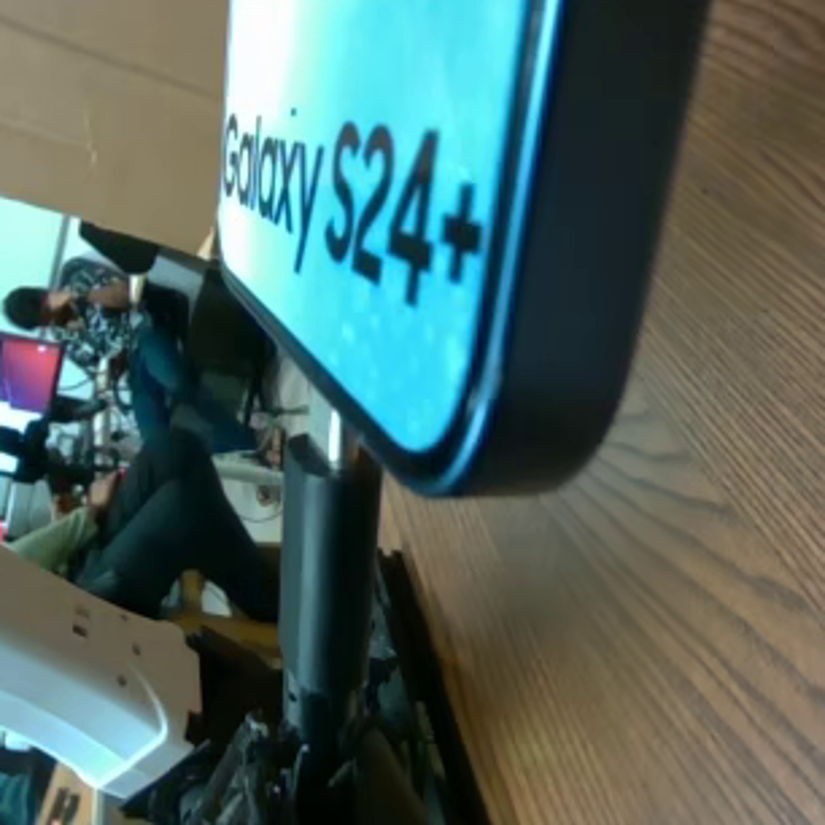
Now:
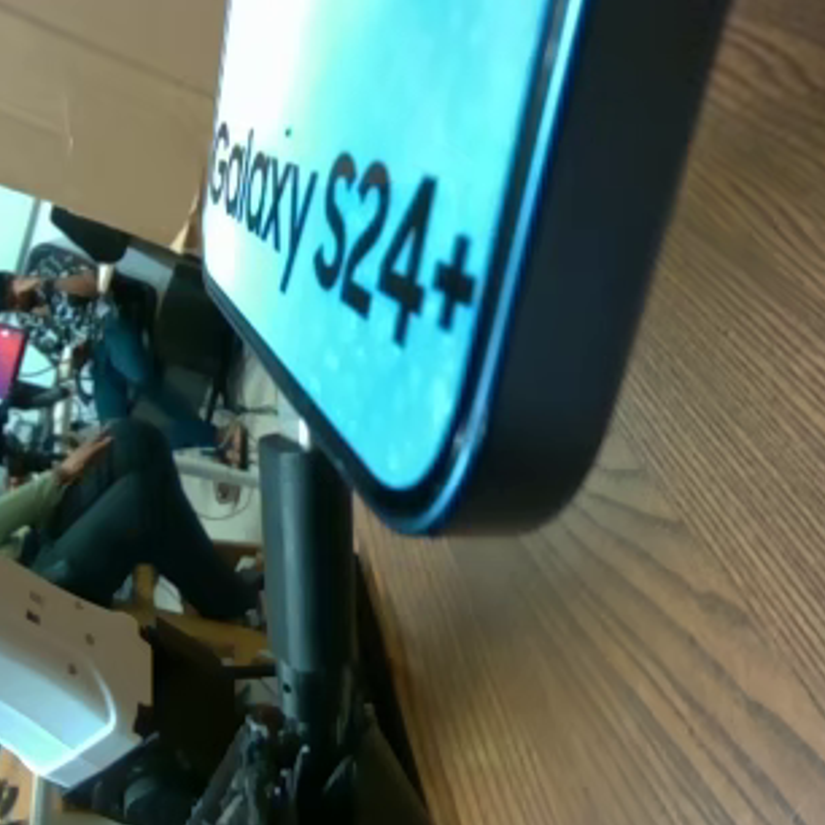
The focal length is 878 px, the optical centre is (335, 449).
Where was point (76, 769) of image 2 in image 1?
[131, 780]
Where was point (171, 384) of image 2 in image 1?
[207, 389]
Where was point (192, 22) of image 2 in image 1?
[207, 29]
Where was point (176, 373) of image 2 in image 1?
[212, 378]
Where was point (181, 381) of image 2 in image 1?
[217, 386]
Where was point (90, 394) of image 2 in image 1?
[128, 404]
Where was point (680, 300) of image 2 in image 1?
[716, 278]
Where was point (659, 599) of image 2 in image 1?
[710, 586]
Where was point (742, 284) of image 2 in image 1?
[780, 258]
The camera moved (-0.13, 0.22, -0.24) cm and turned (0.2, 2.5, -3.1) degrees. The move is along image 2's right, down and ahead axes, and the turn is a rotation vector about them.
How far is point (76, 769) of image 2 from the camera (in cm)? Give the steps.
In image 1: (131, 780)
Lens distortion: small
With the camera's turn undone = (131, 780) rotated by (-0.2, -2.5, 3.1) degrees = (72, 775)
Disparity in y = 775 − 769 = 6 px, too small to triangulate
Depth ≈ 37.9 cm
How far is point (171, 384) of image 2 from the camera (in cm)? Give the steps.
In image 1: (207, 389)
Lens distortion: small
With the camera's turn undone = (207, 389) rotated by (-0.2, -2.5, 3.1) degrees = (171, 384)
Disparity in x = 171 − 171 = 0 px, too small to triangulate
Depth ≈ 346.3 cm
